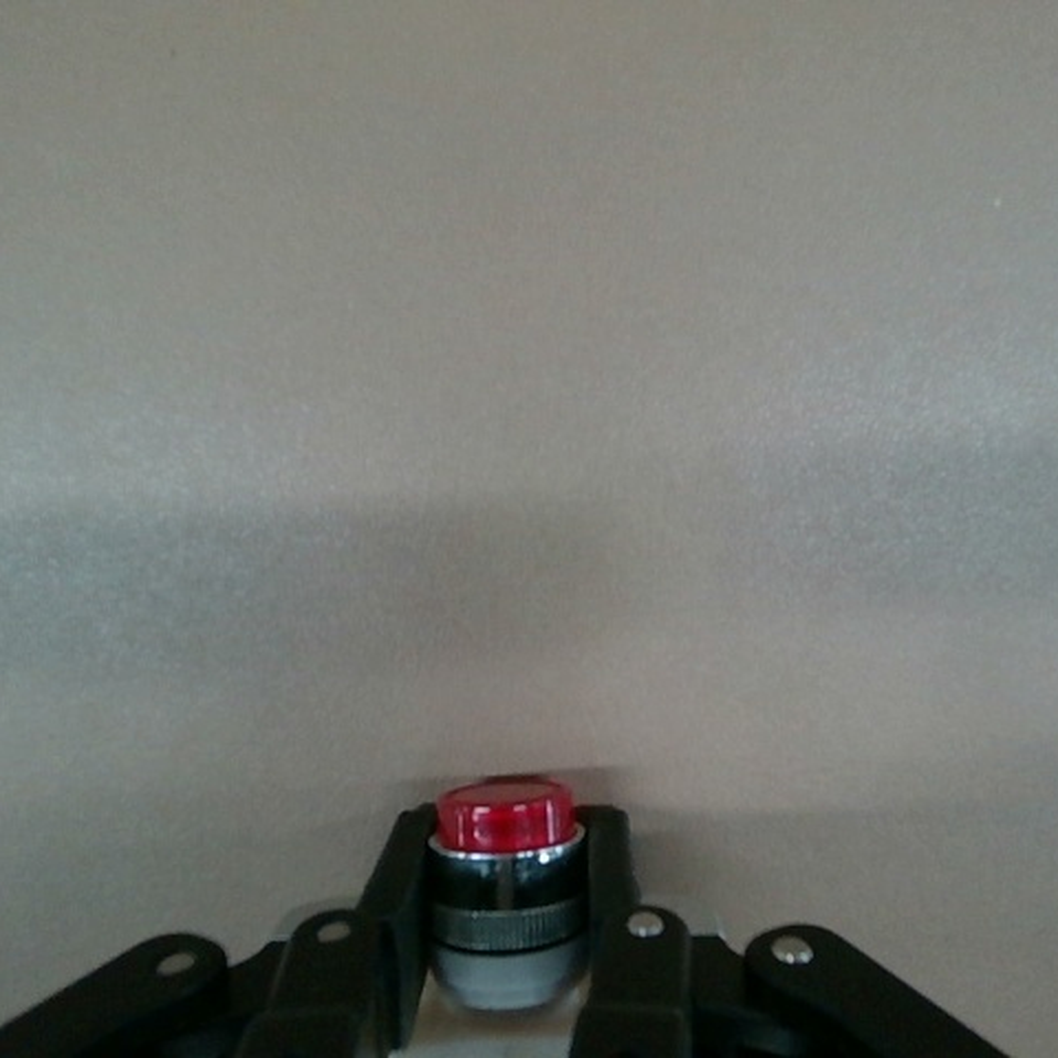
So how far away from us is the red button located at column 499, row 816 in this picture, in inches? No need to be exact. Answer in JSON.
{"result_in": 5}
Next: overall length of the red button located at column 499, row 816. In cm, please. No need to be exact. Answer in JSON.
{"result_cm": 2}
